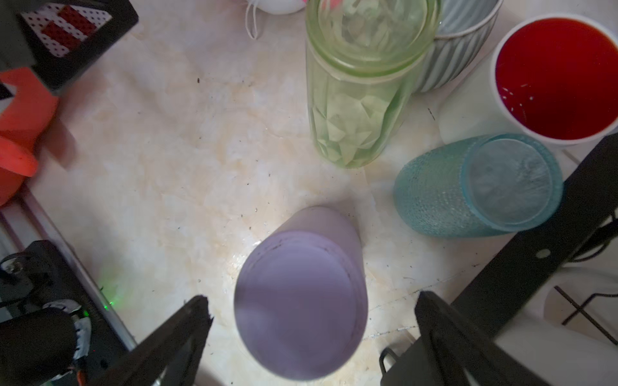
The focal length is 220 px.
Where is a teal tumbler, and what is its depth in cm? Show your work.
Pixel: (483, 187)
Endpoints: (471, 138), (484, 236)
Size in pixels = √((484 - 471)² + (236 - 138)²) = 99 px
Actual size ≈ 5.8 cm
Depth = focal length · actual size / size in pixels = 220 · 5.8 / 99 = 12.9 cm
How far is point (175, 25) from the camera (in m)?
0.265
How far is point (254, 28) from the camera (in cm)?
25.4
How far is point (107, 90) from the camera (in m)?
0.264
